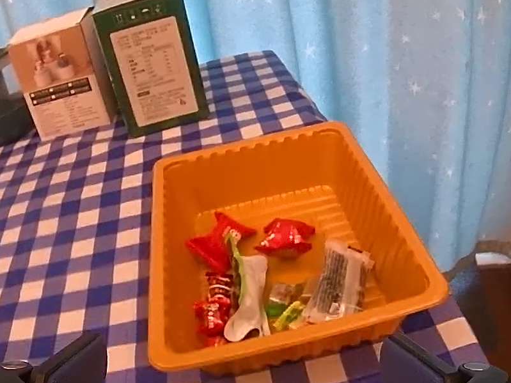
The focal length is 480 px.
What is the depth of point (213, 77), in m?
0.84
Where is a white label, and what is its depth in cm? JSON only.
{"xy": [150, 52], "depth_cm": 63.4}
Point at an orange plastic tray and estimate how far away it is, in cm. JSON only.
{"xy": [314, 173], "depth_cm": 53.0}
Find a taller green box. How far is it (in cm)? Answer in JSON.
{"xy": [140, 17], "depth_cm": 59.9}
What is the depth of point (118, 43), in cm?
61.5
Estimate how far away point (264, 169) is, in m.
0.52
